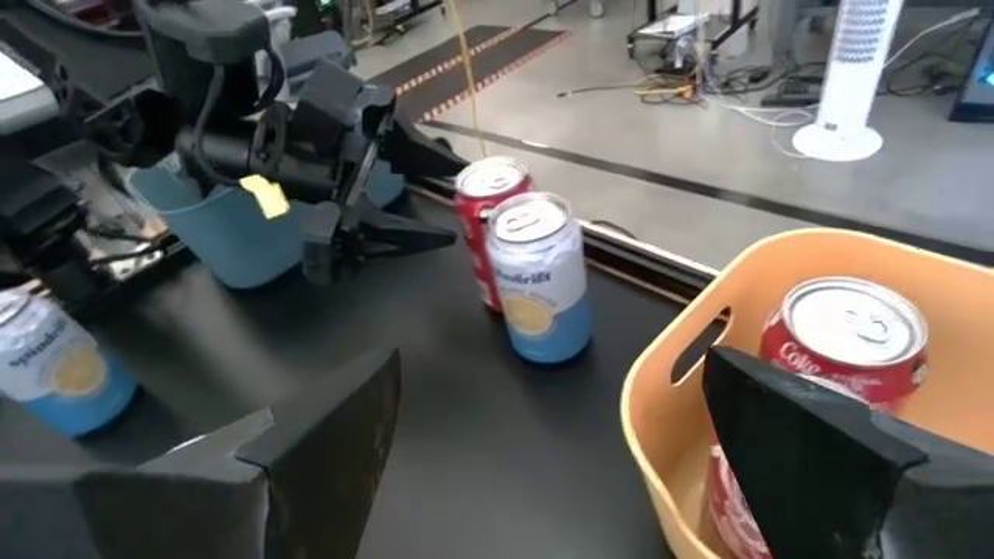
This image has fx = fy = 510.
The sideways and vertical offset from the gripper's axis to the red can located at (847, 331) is 14.0 cm to the right and 4.3 cm down.
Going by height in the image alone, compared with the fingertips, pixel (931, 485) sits lower.
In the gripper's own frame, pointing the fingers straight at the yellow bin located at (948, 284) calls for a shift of 21.0 cm to the right and 3.4 cm down.
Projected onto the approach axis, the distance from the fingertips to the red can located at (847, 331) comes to 10.4 cm.
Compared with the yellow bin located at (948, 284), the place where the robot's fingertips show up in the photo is lower.
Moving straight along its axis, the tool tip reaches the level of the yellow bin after 13.8 cm.
